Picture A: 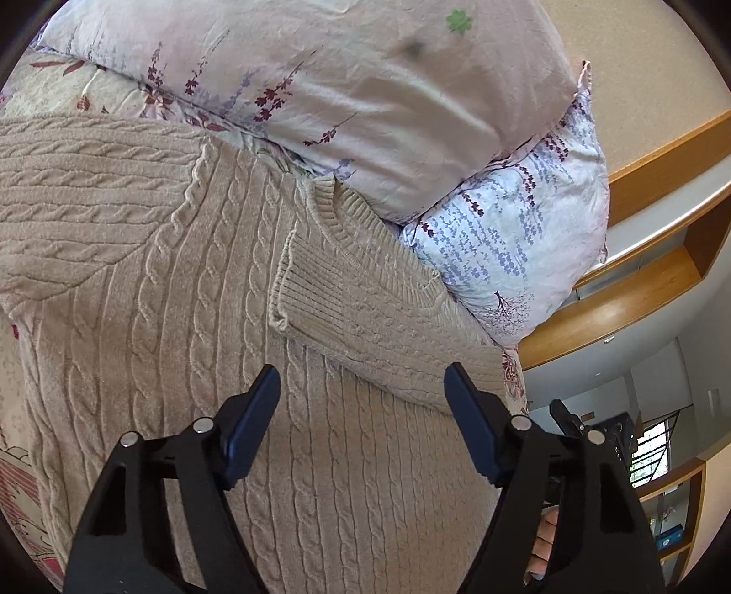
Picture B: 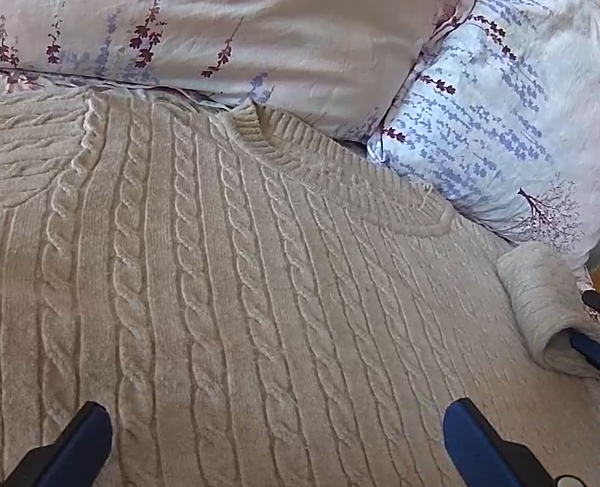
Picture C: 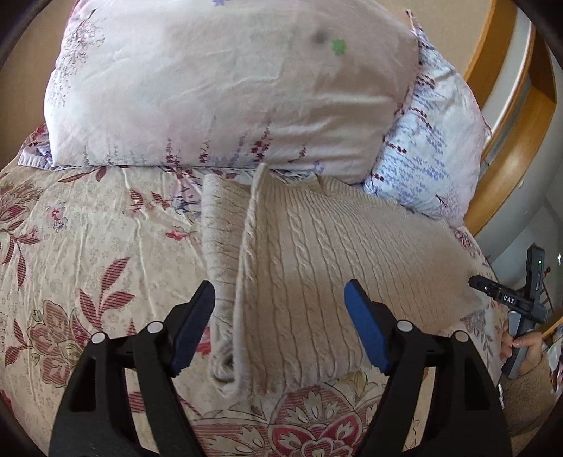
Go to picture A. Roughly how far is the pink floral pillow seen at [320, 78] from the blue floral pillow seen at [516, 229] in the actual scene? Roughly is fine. 303 mm
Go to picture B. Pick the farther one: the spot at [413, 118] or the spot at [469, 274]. the spot at [413, 118]
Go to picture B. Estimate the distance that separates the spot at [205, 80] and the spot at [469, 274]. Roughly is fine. 256 mm
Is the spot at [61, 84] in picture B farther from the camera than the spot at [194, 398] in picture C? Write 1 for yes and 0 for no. 1
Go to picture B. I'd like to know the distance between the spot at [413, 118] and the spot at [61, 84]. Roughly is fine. 299 mm
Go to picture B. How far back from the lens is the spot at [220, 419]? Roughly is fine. 125 mm
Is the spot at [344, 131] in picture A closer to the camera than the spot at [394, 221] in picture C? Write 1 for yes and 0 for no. 1
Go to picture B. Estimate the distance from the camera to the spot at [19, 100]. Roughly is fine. 189 mm
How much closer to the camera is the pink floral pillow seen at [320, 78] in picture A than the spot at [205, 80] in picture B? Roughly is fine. 128 mm
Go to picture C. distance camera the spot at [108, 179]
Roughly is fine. 187 mm
